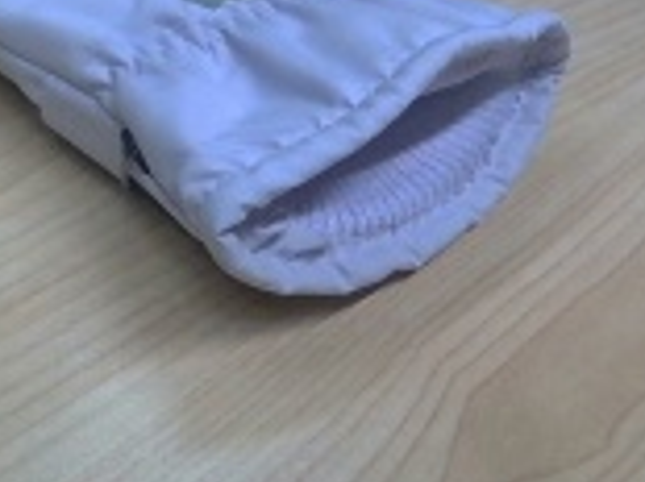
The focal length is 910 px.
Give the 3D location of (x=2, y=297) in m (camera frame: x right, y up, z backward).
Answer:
(-0.062, -0.011, -0.169)

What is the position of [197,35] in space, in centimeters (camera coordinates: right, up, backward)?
(-2.7, 4.5, -19.2)

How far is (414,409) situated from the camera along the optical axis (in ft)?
0.552

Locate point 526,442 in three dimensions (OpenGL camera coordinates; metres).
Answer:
(0.035, -0.035, -0.168)

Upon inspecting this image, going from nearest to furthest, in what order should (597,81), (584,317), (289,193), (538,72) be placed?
(289,193), (584,317), (538,72), (597,81)

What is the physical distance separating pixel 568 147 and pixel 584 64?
0.049m

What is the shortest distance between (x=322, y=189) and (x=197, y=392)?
48mm

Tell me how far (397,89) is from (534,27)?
0.138 feet

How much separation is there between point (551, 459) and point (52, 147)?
12.5cm

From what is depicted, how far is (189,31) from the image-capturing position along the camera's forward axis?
19.2 cm

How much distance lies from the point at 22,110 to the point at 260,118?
74 mm

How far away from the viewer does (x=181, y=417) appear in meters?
0.157

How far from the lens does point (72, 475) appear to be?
0.472 feet

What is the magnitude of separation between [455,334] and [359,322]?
0.062 feet

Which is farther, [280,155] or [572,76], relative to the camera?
[572,76]

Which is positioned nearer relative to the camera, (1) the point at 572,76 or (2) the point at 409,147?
(2) the point at 409,147

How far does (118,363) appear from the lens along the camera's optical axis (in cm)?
16.3

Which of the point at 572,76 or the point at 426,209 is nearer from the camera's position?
the point at 426,209

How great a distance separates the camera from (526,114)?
21.8 centimetres

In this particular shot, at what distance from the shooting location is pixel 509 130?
8.50 inches

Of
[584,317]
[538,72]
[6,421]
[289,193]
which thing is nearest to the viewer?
[6,421]

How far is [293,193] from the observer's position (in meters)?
0.176

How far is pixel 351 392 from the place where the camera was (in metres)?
0.169
